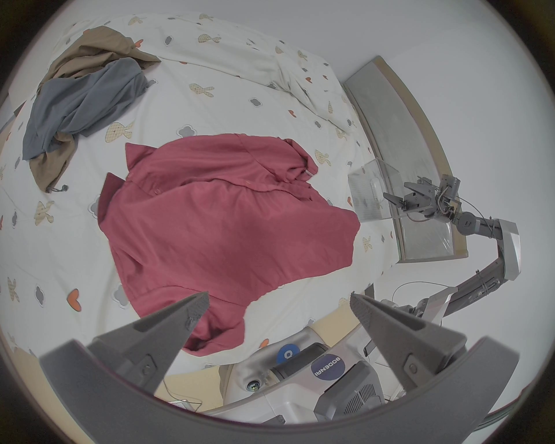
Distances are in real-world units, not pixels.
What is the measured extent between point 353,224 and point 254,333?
0.401 meters

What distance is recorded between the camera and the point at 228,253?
0.903 ft

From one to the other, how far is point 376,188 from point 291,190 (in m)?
0.348

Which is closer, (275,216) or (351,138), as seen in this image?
(275,216)

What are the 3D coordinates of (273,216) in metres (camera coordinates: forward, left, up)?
(0.314, 0.008, 0.012)

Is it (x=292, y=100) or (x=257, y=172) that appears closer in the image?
(x=257, y=172)

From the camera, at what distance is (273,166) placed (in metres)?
0.335

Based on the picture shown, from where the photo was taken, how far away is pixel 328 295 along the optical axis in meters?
0.414

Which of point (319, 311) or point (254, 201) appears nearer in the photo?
point (254, 201)

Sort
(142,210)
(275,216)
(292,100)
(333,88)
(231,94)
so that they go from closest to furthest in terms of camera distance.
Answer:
(142,210), (275,216), (231,94), (292,100), (333,88)

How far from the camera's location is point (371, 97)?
789 mm

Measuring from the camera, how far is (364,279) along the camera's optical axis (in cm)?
52.4

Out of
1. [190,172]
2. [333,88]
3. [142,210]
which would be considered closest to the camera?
[142,210]

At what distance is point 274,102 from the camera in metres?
0.453

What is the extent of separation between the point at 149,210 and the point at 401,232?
3.744 feet

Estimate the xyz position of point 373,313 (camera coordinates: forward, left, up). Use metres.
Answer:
(0.065, -0.052, -0.050)

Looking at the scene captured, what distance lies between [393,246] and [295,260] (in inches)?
28.82

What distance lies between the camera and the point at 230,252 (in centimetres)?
27.7

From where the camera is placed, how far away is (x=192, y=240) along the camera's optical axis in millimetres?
230

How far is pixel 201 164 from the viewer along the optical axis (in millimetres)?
265

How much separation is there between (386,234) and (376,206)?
34.6cm

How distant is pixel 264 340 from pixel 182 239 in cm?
29.0

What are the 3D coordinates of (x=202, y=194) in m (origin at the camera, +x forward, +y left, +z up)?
(0.244, 0.131, 0.048)
